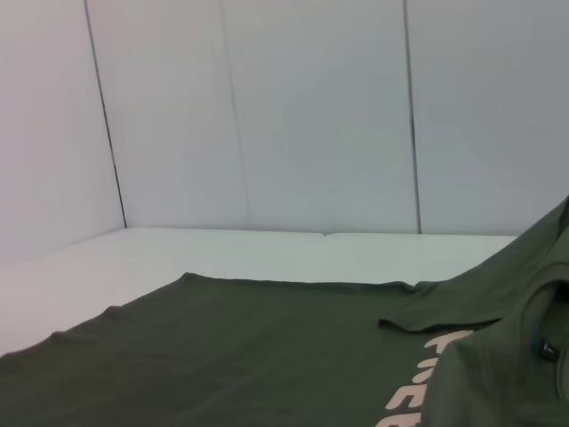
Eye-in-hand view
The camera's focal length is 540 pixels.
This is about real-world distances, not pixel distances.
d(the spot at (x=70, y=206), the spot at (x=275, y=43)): 57.8 cm
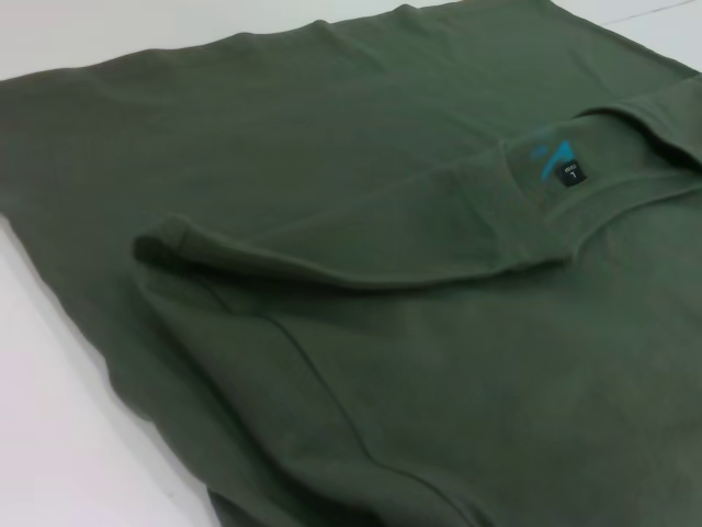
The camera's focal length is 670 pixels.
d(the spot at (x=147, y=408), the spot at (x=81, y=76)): 24.2 cm
